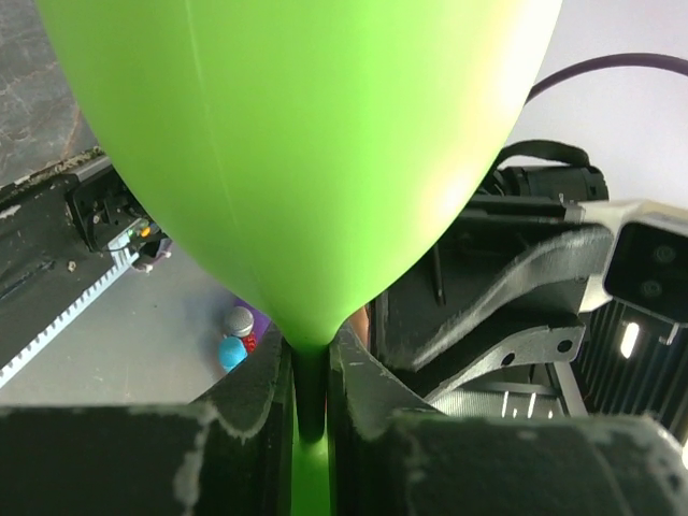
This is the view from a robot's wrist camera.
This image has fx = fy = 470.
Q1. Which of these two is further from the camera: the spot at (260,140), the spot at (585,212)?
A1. the spot at (585,212)

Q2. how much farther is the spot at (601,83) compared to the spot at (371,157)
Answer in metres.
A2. 0.611 m

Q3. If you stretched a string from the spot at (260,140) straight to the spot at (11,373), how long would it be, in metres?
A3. 0.430 m

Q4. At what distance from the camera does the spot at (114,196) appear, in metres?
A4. 0.496 m

